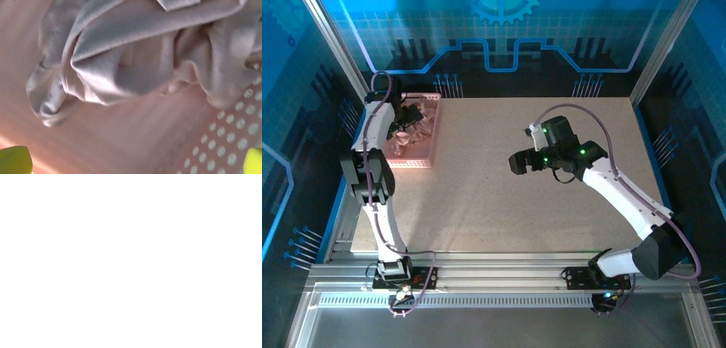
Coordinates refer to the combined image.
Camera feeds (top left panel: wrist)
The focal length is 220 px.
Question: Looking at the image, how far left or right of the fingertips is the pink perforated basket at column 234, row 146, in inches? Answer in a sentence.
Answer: Centering the tool tip on the pink perforated basket at column 234, row 146 calls for a sideways translation of 3.1 in right.

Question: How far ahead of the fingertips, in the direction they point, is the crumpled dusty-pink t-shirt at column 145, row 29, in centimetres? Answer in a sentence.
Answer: Moving straight along its axis, the tool tip reaches the level of the crumpled dusty-pink t-shirt at column 145, row 29 after 6.7 cm.

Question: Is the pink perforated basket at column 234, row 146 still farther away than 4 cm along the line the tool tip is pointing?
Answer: Yes

